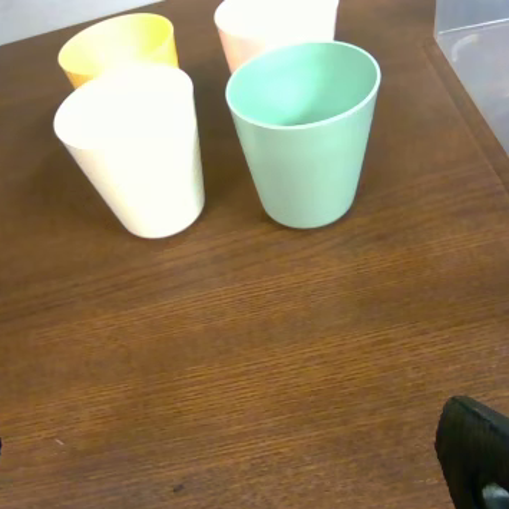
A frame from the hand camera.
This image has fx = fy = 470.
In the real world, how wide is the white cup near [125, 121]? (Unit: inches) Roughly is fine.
3
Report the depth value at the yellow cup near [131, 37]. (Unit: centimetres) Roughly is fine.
33
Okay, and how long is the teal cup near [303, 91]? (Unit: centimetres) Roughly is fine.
10
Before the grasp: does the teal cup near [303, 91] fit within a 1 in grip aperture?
Nope
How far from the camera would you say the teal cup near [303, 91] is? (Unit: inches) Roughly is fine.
11
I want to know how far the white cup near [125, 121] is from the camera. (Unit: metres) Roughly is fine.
0.28
